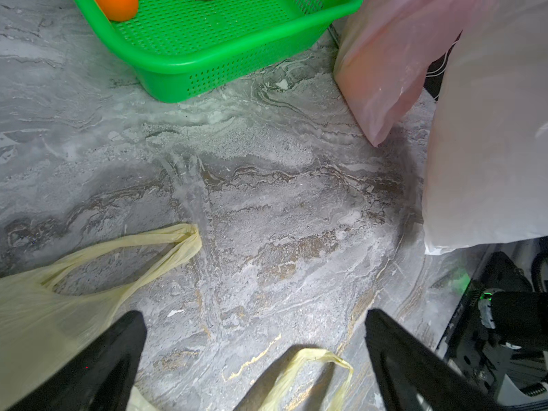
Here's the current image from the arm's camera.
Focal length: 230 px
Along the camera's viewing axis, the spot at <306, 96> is 0.374 m out.
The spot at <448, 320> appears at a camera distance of 0.337 m.
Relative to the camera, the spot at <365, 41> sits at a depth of 0.346 m.
